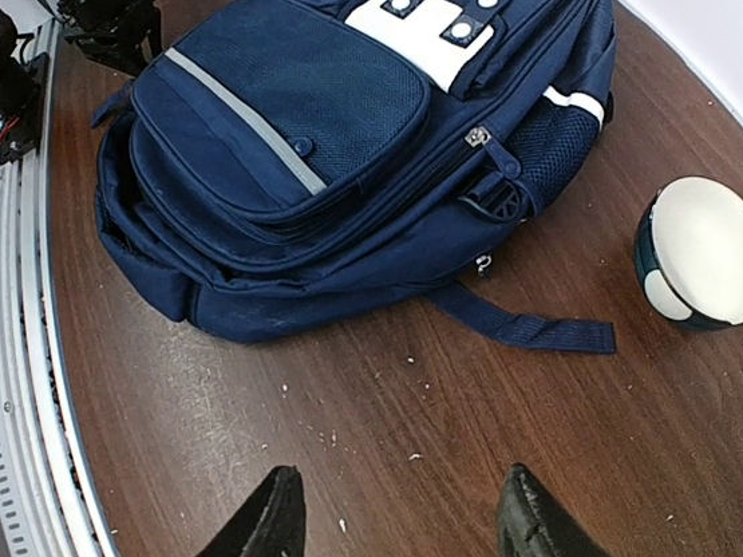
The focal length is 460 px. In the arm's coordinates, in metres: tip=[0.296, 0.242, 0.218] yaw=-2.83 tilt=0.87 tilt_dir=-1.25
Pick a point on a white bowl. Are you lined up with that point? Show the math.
White bowl: pixel (707, 248)
Going straight down, the gripper lands at: (406, 466)
Error right in the picture ≈ 0.223 m
Error up in the picture ≈ 0.126 m
Picture right, in the arm's axes = (cos(yaw), sin(yaw)) = (cos(-2.83), sin(-2.83)) = (-0.952, -0.307)
Picture up, in the arm's axes = (-sin(yaw), cos(yaw)) = (0.307, -0.952)
Move = error right × picture right + error up × picture up = 0.223 × (-0.952, -0.307) + 0.126 × (0.307, -0.952) = (-0.174, -0.188) m
New position = tip + move = (0.296, 0.242) + (-0.174, -0.188) = (0.122, 0.054) m
Distance to move = √((-0.174)² + (-0.188)²) = 0.256 m
Lined up (within 0.02 m)? 0.256 ≥ 0.02, so no
